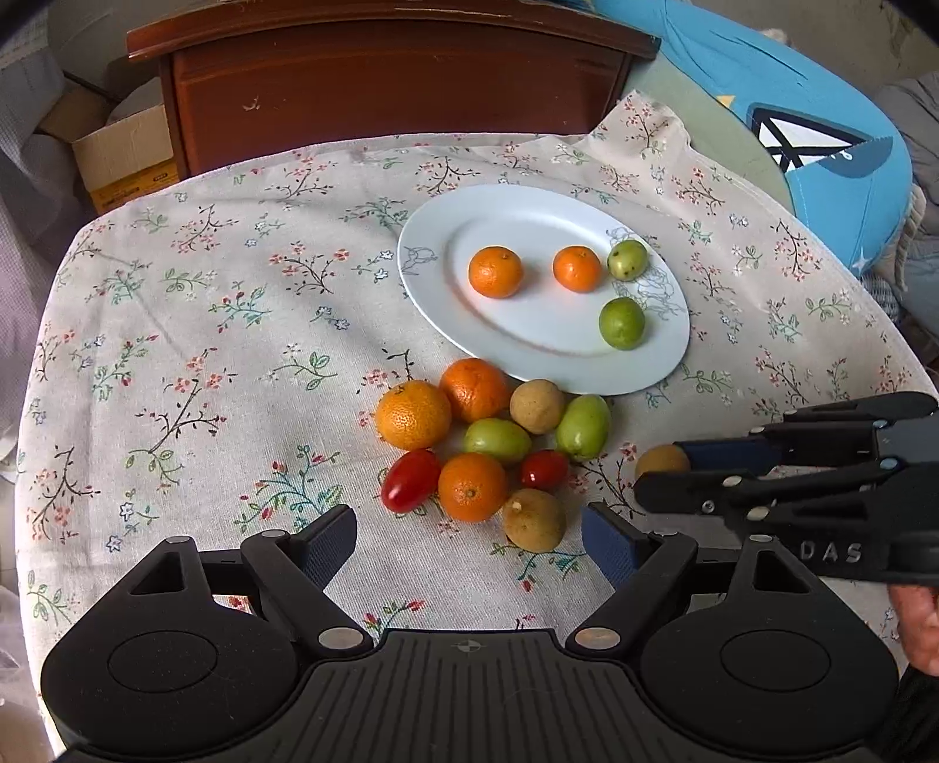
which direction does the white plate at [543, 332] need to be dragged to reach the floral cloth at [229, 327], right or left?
left
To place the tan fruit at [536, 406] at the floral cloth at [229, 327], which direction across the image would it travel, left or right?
left
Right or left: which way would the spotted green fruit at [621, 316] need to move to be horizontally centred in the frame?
left
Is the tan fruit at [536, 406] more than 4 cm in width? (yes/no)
no
